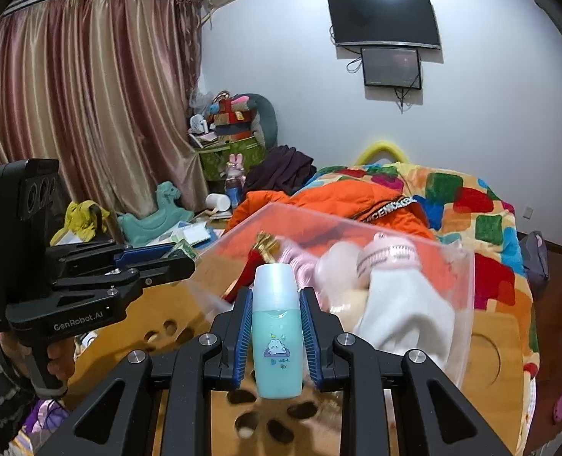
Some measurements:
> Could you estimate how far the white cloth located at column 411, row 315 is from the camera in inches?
4.9 in
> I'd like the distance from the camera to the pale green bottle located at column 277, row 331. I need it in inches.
4.0 in
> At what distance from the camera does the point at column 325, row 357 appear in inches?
2.7 in
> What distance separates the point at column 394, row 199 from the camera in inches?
16.1 in
